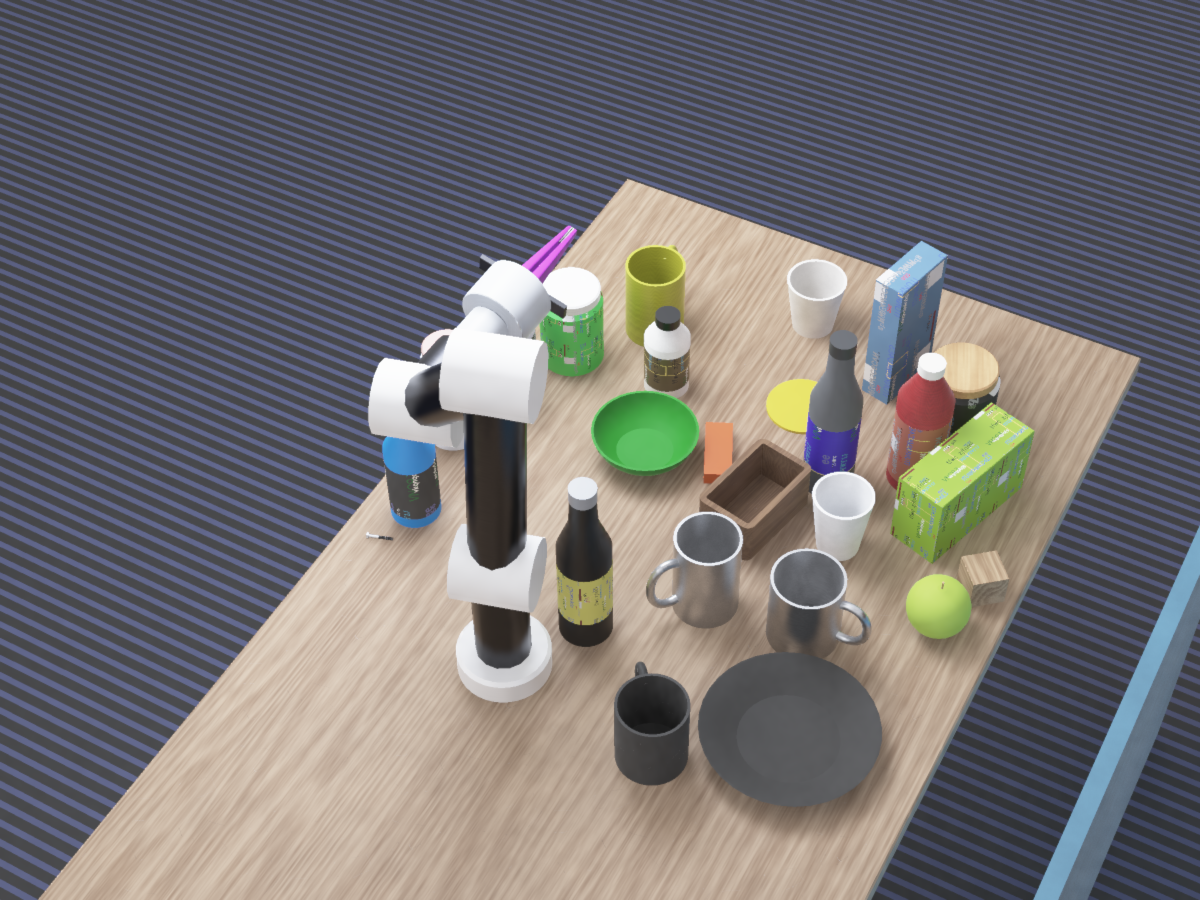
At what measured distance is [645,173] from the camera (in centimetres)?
376.8

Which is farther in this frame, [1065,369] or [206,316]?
[206,316]

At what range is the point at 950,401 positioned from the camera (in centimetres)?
217.2

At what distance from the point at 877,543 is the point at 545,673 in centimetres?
42.0

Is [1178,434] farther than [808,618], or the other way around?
[1178,434]

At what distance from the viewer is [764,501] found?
225.7 cm

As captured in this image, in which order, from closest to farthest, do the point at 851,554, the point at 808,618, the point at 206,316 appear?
the point at 808,618 < the point at 851,554 < the point at 206,316

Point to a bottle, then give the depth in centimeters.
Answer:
(584, 570), 202.5 centimeters

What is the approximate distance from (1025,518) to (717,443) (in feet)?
1.199

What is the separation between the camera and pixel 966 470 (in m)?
2.158

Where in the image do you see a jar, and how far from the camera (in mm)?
[579, 325], 2327 mm

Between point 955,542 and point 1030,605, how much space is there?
908 mm

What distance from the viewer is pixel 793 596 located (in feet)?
7.048

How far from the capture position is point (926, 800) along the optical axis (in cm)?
283.4

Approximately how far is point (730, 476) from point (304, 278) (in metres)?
1.566

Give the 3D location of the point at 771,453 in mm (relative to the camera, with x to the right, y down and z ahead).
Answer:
(198, 4, 2247)

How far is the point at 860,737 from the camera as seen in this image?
6.657 feet

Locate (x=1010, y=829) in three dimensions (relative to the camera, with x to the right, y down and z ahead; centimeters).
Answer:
(58.9, 54.5, 280.0)

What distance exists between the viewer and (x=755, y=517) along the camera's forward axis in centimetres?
217.1
